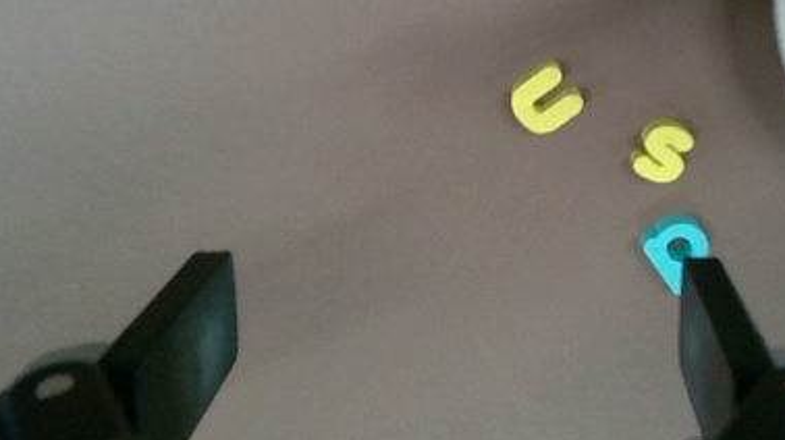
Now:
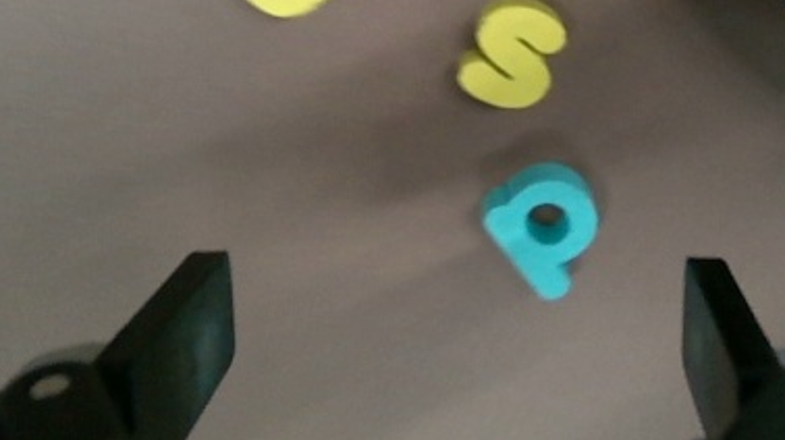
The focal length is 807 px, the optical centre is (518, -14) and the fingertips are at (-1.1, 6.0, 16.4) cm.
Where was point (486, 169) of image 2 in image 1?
[645, 216]
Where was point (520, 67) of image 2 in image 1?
[667, 159]
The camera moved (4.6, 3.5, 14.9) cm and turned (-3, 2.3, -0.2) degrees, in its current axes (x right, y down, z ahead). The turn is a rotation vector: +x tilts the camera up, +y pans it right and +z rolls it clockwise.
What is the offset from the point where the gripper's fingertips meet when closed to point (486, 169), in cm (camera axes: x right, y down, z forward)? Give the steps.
Same point in image 1: (645, 216)
Lens distortion: small
With the camera's turn undone = (645, 216) rotated by (3, -2.3, 0.2) degrees = (610, 170)
Parallax in x = 610 - 486 = 124 px
Pixels from centre = 610 - 518 = 92 px
Depth = (focal length × move right - pixels from centre × move ahead) / parallax = (807 × 4.6 - 92 × 14.9) / 124 = (3712.2 - 1370.8) / 124 = 2341.4 / 124 = 18.9 cm
Right of the camera = (x - centre x) × depth / focal length = (486 - 518) × 18.9 / 807 = -0.7 cm
Down from the camera = (y - centre y) × depth / focal length = (169 - (-14)) × 18.9 / 807 = 4.3 cm
Offset = (right, down, depth) - fingertips = (-0.7, 4.3, 18.9) - (-1.1, 6.0, 16.4) = (0.4, -1.7, 2.5) cm
If I closed now, would that point be between the fingertips? no
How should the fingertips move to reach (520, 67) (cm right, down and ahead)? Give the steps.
Same point in image 1: (667, 159)
Lens distortion: small
With the camera's turn undone = (667, 159) rotated by (3, -2.3, 0.2) degrees = (632, 115)
Parallax in x = 632 - 520 = 112 px
Pixels from centre = 632 - 518 = 114 px
Depth = (focal length × move right - pixels from centre × move ahead) / parallax = (807 × 4.6 - 114 × 14.9) / 112 = (3712.2 - 1698.6) / 112 = 2013.6 / 112 = 18.0 cm
Right of the camera = (x - centre x) × depth / focal length = (520 - 518) × 18.0 / 807 = 0.0 cm
Down from the camera = (y - centre y) × depth / focal length = (67 - (-14)) × 18.0 / 807 = 1.8 cm
Offset = (right, down, depth) - fingertips = (0.0, 1.8, 18.0) - (-1.1, 6.0, 16.4) = (1.1, -4.2, 1.6) cm
If I closed now, would that point be between the fingertips? no
